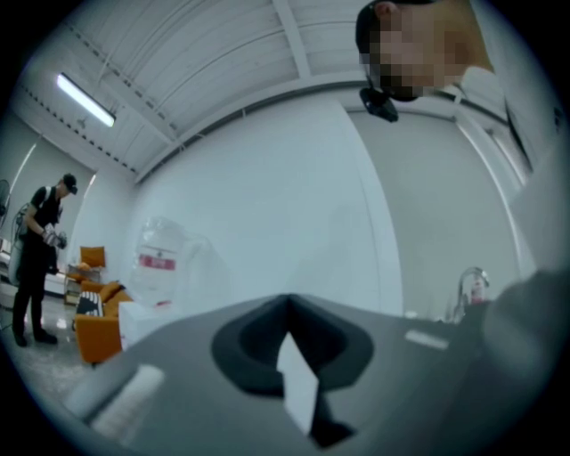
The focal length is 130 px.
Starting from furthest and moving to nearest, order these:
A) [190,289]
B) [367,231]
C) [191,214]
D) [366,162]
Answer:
[191,214] → [190,289] → [366,162] → [367,231]

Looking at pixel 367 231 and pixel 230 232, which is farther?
pixel 230 232

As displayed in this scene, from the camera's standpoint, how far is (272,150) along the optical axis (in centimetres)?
83.0

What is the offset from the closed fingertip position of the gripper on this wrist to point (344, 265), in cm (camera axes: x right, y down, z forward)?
(21.4, 9.4, 37.4)

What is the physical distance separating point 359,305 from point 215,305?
2.169ft

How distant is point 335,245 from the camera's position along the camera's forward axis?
0.520 m

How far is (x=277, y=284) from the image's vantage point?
536mm

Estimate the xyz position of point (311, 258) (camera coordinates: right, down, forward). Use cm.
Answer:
(10.0, 12.6, 53.1)

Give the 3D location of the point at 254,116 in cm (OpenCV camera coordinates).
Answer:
(-33.6, -116.6, 113.9)

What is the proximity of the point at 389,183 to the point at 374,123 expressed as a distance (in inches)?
27.19

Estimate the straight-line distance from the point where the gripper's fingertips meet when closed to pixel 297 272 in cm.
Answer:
44.0

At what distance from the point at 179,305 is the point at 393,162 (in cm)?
163.2

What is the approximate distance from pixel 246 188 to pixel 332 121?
768mm

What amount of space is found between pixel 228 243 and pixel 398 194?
1019mm

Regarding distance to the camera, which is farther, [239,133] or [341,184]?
[239,133]

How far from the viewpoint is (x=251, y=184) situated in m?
0.772

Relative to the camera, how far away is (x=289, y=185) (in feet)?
2.246

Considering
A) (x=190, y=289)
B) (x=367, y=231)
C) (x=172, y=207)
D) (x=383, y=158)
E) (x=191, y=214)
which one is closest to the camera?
(x=367, y=231)

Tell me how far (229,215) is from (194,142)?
162.6 cm

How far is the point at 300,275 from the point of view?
1.710 ft

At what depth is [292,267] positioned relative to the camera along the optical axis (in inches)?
21.34

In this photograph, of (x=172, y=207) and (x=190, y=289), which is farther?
(x=172, y=207)

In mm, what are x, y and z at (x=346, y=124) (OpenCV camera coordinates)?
(408, -704, 730)

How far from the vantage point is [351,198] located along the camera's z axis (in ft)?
1.846

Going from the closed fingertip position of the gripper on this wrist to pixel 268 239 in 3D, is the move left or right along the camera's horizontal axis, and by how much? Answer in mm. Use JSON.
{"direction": "left", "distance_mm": 92}

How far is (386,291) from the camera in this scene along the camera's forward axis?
1.324 ft

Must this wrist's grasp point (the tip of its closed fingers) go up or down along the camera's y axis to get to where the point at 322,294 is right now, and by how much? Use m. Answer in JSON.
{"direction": "down", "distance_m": 0.202}
